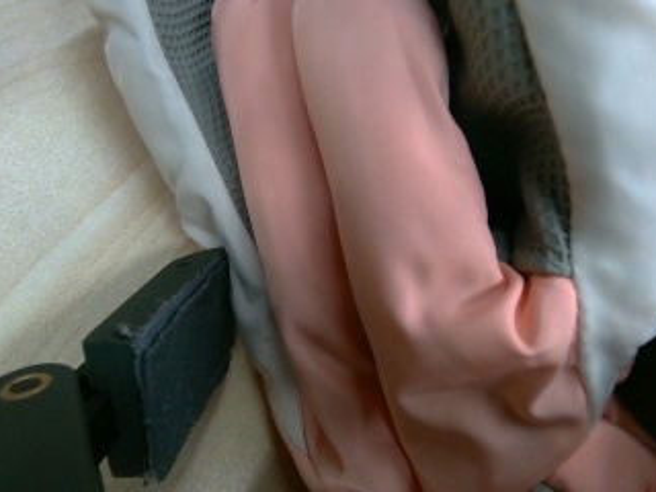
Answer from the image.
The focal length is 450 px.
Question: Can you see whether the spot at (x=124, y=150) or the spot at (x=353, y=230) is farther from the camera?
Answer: The spot at (x=124, y=150).

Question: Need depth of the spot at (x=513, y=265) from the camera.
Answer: Approximately 6.7 centimetres.

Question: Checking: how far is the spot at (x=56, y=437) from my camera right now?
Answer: Approximately 5.2 centimetres.

